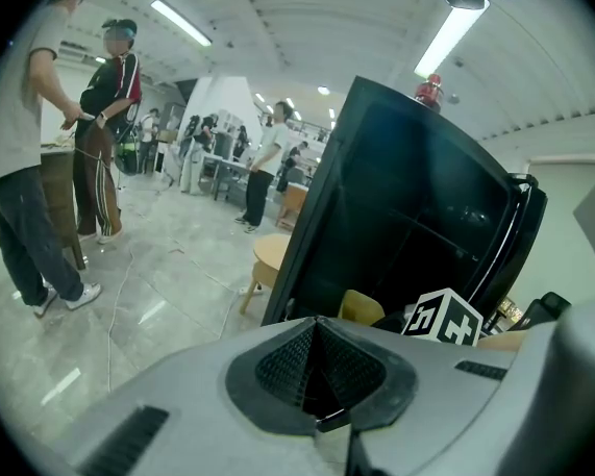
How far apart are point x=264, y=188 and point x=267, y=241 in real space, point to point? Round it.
Roughly 1.29 m.

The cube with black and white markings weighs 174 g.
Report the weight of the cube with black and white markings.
The cube with black and white markings weighs 174 g.

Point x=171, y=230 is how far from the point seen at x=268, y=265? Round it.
approx 1.40 m

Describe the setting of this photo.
It is a large, bright indoor workspace with a shiny pale floor and long ceiling lights.

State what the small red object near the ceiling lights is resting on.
The small red object is on top of the large black cabinet-like object.

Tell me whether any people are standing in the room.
Yes, several people.

